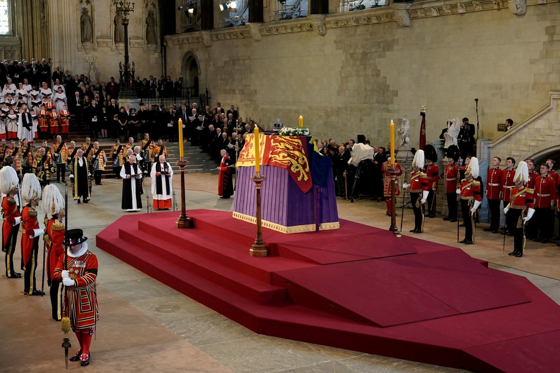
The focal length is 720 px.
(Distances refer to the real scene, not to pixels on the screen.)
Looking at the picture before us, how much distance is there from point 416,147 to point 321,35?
19.0ft

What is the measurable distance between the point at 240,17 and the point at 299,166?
61.0 ft

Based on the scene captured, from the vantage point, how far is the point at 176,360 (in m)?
7.91

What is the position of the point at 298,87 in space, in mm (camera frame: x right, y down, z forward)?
(647, -3377, 24719)

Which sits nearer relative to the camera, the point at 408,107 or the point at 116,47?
the point at 408,107

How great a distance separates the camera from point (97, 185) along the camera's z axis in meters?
21.6

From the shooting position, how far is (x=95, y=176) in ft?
71.1

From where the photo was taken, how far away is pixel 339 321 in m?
8.47

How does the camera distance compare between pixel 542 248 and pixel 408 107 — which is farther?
pixel 408 107

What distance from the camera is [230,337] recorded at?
28.4ft

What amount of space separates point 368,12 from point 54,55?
15.0 meters

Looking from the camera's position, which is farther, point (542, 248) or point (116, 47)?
point (116, 47)

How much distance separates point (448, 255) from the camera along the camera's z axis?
1027 centimetres

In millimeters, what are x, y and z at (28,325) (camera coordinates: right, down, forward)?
(-3149, 1746, 9055)

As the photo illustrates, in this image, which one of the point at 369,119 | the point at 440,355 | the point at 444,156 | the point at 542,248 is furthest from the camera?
the point at 369,119

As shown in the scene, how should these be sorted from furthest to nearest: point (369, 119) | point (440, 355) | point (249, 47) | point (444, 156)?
1. point (249, 47)
2. point (369, 119)
3. point (444, 156)
4. point (440, 355)

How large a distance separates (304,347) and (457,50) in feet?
41.3

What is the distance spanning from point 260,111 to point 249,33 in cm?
293

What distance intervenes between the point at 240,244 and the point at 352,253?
6.35ft

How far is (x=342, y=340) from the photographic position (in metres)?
8.20

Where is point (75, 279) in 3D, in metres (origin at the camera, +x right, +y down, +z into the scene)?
(-2.16, 0.99, 7.63)

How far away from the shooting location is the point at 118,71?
31609mm

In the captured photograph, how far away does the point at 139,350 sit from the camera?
8.17 meters
